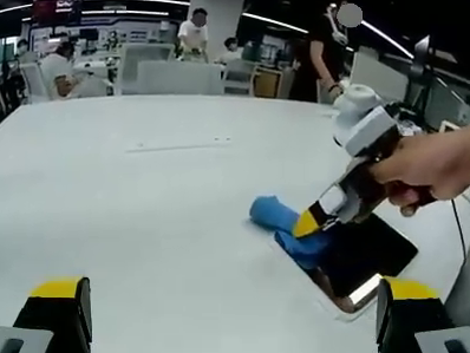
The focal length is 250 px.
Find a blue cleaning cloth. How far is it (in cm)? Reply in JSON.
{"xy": [274, 216], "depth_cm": 34.7}
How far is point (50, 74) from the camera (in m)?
1.48
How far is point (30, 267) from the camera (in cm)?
23.2
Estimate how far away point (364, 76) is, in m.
1.09
